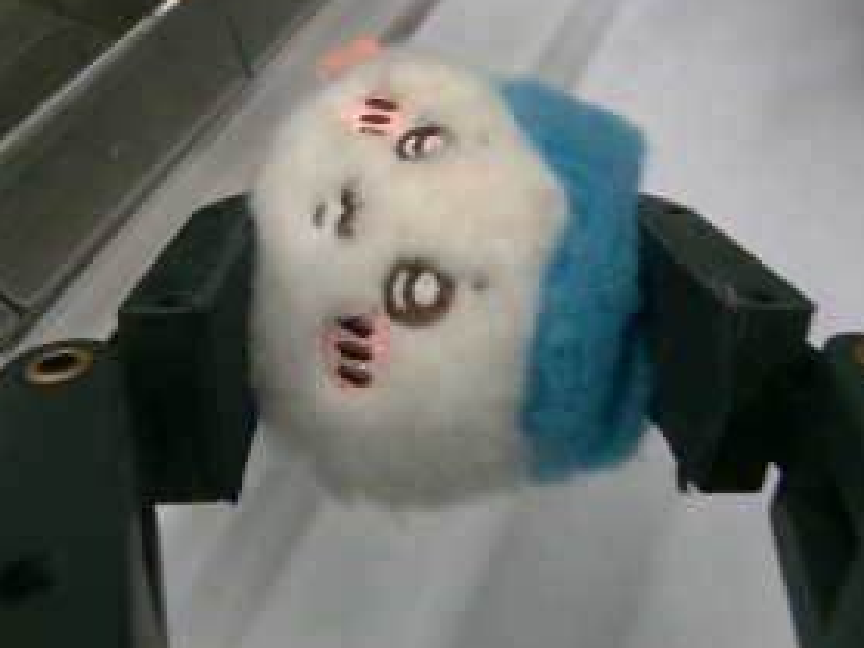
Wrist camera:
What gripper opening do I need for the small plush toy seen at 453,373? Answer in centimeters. around 4.8 cm
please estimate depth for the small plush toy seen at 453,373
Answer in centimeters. around 7.7 cm
